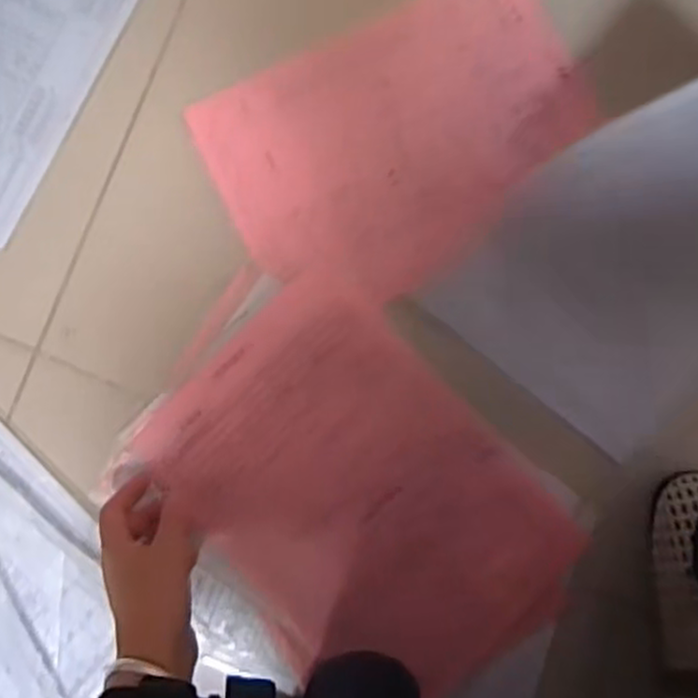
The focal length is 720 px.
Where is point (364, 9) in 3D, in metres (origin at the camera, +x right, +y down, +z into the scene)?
(0.013, -0.271, 0.551)

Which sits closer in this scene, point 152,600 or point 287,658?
point 152,600

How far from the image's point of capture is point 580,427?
1.979 feet

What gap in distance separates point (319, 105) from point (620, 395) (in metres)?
0.318

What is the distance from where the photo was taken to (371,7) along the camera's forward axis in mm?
552

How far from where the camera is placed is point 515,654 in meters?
0.606

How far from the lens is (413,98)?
562 millimetres

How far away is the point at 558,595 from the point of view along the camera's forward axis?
1.999ft

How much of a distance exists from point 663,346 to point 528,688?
270mm

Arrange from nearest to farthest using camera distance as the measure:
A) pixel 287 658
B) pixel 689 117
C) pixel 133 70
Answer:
pixel 689 117 < pixel 133 70 < pixel 287 658

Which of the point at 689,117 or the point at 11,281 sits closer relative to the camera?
the point at 689,117

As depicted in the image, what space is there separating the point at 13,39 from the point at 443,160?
14.15 inches

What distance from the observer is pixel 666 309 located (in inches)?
22.40

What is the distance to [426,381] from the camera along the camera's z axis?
578 millimetres

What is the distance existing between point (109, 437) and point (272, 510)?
13.8cm

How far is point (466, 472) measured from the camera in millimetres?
585

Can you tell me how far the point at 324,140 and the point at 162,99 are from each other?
135 mm

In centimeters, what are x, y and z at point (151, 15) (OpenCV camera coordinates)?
(-15.7, -26.8, 53.2)

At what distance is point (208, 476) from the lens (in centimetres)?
56.6

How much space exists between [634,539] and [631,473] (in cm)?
4.9

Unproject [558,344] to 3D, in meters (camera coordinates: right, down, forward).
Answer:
(0.153, -0.008, 0.584)

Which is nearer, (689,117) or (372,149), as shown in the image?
(689,117)

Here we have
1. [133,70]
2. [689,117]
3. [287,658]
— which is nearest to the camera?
[689,117]
